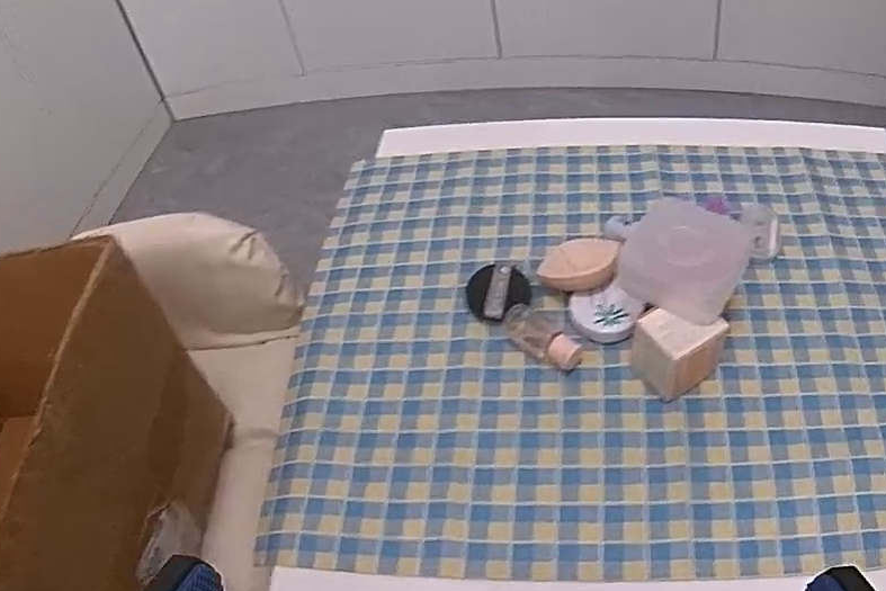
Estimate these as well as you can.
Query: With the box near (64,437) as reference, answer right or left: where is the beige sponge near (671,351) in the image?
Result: right
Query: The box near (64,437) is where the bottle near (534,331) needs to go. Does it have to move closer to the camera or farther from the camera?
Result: closer
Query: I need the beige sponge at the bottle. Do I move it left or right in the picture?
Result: left
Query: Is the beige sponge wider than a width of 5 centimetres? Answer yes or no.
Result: yes
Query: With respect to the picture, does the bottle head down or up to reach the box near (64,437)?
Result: down
